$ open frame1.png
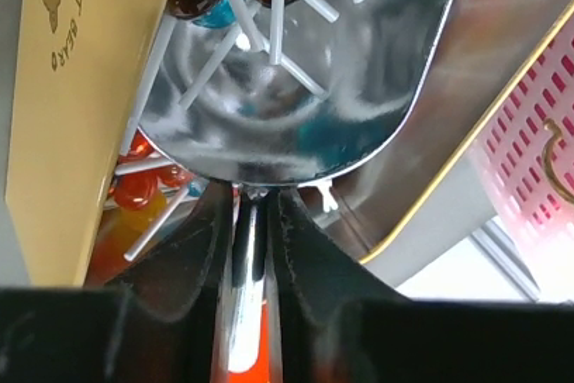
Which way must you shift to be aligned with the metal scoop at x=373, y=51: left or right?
Right.
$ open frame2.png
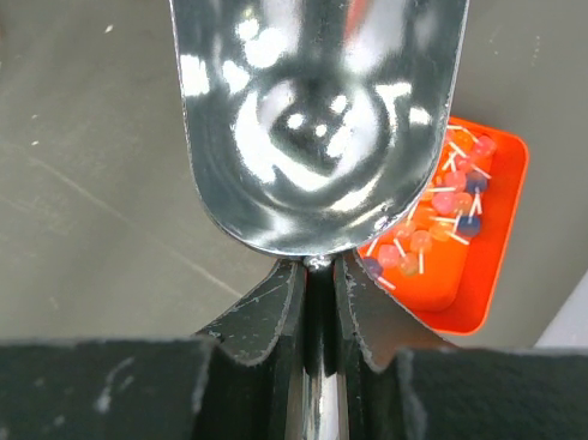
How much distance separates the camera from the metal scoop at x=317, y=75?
Roughly 11.4 centimeters.
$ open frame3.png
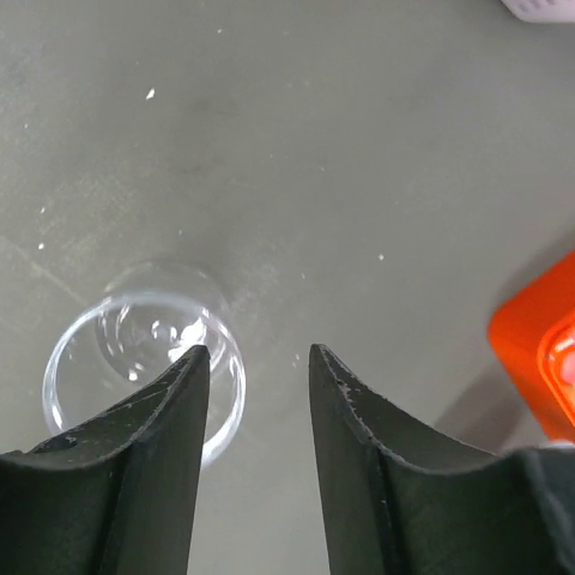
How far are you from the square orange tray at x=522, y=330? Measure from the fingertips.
Roughly 21.7 centimeters.
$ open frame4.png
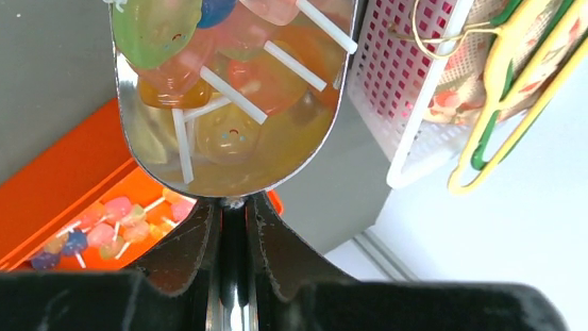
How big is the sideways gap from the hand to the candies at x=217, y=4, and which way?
0.4 centimeters left.
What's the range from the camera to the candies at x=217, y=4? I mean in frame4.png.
Roughly 11.1 centimeters.
